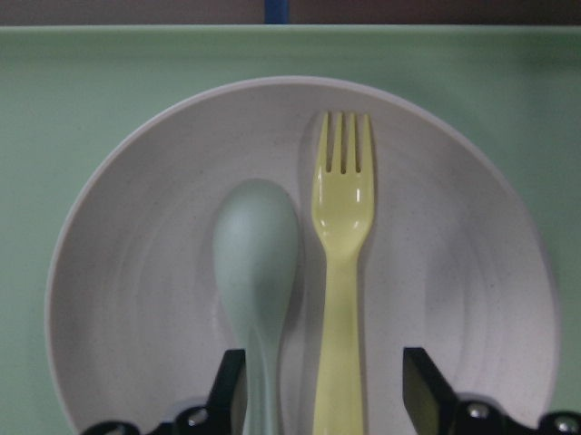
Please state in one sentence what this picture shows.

The picture shows a yellow fork and a pale green spoon in a round, light-coloured dish on a green surface, with dark gripper fingers at the bottom.

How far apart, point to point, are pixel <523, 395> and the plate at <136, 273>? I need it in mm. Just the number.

168

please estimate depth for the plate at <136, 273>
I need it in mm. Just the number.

186

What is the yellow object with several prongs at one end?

It is a fork.

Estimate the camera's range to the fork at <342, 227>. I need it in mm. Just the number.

176

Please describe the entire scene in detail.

A yellow fork and a pale green spoon lie side by side in a round, light-coloured dish. The dish rests on a green surface, and a dark strip runs along the top of the view. Two dark gripper fingers extend into the view from the lower edge.

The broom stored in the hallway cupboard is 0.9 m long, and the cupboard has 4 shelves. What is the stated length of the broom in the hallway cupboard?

0.9 m

